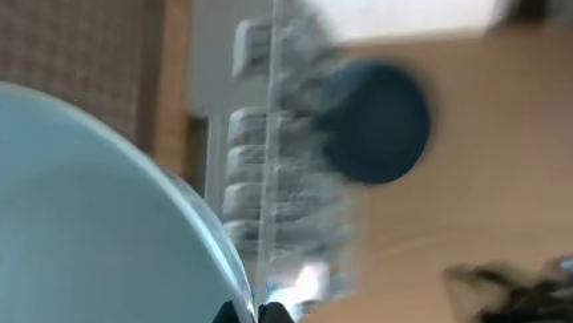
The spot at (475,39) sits 98 cm from the camera.
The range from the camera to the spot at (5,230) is 12 cm.
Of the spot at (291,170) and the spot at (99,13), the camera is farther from the spot at (291,170).
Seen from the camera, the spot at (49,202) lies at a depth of 12 cm.
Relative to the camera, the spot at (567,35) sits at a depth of 93 cm.
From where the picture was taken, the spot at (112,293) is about 13 cm away.
